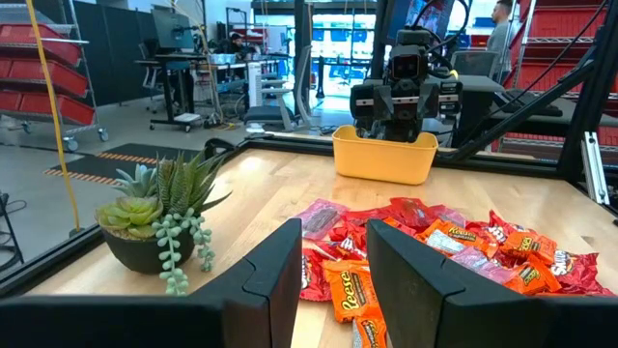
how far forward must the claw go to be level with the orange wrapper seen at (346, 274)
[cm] 17
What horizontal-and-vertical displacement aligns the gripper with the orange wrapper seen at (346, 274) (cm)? right by 2; down by 14
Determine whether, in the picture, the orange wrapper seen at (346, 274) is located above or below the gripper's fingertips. below
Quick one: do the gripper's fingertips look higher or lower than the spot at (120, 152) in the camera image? lower
